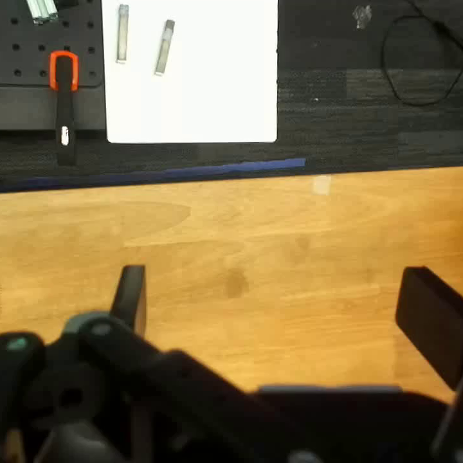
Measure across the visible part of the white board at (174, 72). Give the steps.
True size: about 23.7 cm
Edge pixels: (104, 72), (277, 72)
Size in pixels = 277 - 104 = 173 px
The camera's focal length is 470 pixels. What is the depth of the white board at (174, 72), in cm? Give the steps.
Depth = focal length * true size / size in pixels = 470 * 23.7 / 173 = 64.4 cm
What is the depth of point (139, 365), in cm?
9.4
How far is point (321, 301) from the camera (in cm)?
62.2
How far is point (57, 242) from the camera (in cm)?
54.3
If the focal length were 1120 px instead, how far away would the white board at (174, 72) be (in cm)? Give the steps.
Depth = focal length * true size / size in pixels = 1120 * 23.7 / 173 = 153.4 cm
